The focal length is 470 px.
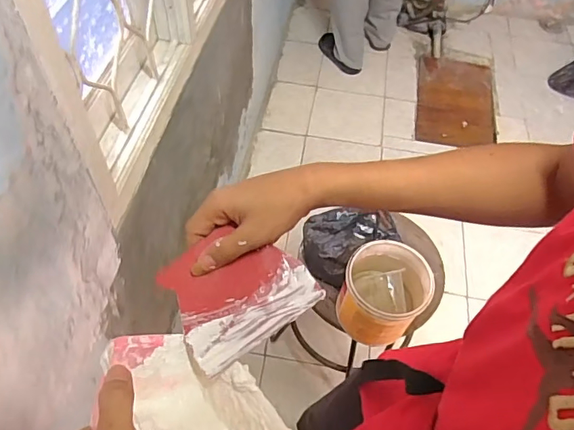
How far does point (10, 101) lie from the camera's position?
46.6 centimetres

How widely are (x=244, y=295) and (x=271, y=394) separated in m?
0.928

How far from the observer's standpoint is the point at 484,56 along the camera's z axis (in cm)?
222.3

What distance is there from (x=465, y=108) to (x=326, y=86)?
62.5 centimetres

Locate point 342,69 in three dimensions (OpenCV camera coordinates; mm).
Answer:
(244, -637, 2071)

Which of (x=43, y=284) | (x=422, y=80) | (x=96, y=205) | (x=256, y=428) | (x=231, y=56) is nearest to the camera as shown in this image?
(x=256, y=428)

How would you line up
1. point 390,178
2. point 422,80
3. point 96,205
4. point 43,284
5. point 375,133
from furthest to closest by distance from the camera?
point 422,80 > point 375,133 > point 96,205 > point 43,284 > point 390,178

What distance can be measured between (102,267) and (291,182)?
16.87 inches

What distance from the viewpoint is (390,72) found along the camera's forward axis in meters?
2.117

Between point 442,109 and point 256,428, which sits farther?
point 442,109

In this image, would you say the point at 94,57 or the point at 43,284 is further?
the point at 94,57

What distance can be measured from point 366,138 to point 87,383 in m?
1.419

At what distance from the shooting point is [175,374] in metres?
0.437

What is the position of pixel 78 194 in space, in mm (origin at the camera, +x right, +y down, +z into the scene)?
(-272, -27, 618)

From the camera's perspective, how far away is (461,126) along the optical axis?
2.023 m

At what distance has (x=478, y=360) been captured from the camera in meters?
0.329

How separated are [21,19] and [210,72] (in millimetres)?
760

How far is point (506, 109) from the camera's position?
80.46 inches

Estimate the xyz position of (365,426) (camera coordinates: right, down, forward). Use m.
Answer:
(0.087, 0.233, 0.523)

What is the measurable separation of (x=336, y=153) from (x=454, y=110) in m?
0.624

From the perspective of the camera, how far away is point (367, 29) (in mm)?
2135

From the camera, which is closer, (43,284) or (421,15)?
(43,284)

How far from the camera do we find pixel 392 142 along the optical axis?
6.206 feet
